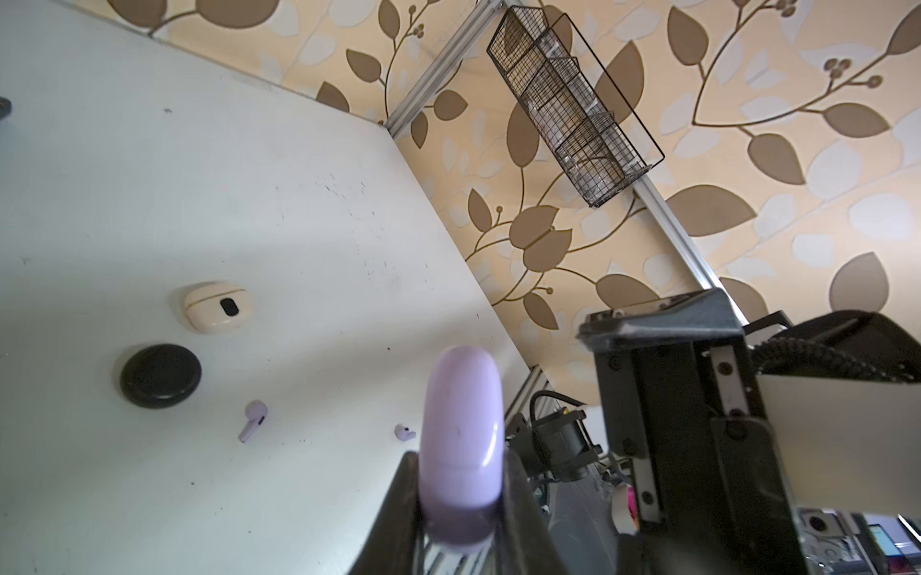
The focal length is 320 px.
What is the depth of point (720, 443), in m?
0.141
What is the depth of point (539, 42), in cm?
67.0
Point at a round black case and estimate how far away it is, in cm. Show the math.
Position in the image: (161, 375)
Endpoints: (160, 344), (160, 408)
Span in pixels = 408 - 344 = 64 px
Physical span ~ 4.8 cm
Distance = focal length * physical span / span in pixels = 320 * 4.8 / 64 = 24.0 cm
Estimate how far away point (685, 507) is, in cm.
15.4
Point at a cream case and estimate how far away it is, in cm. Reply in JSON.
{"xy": [217, 305], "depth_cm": 30.5}
